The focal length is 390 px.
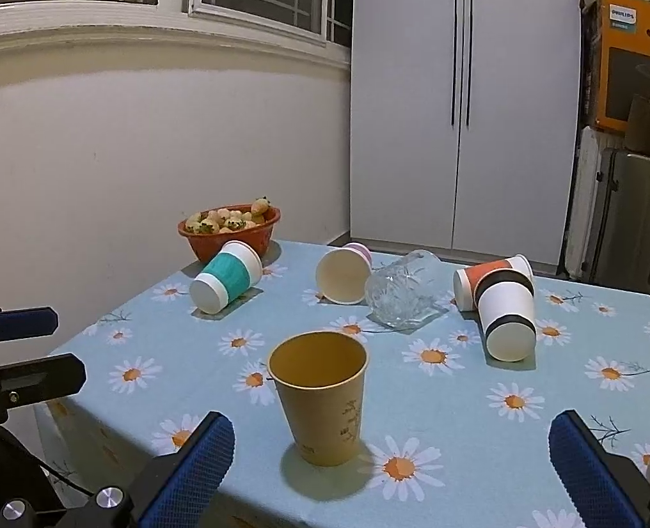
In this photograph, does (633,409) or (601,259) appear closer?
(633,409)

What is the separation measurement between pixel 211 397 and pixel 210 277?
18.3 centimetres

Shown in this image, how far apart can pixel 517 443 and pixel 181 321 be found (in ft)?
1.403

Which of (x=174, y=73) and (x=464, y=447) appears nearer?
(x=464, y=447)

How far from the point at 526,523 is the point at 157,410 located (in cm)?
33.7

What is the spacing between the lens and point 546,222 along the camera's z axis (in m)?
1.525

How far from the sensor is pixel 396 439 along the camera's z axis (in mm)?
294

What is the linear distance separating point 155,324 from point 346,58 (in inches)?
62.58

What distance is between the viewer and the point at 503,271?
0.422m

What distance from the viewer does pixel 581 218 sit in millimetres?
1331

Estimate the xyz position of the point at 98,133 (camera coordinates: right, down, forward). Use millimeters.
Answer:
(-499, -292, 720)

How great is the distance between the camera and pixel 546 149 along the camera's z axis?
1.416m

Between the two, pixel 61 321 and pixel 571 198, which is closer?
pixel 61 321

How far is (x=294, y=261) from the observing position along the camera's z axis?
679mm

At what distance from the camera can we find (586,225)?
1.264 metres

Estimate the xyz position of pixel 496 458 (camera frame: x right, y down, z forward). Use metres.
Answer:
(0.131, 0.152, 0.259)

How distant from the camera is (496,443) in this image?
0.902 feet
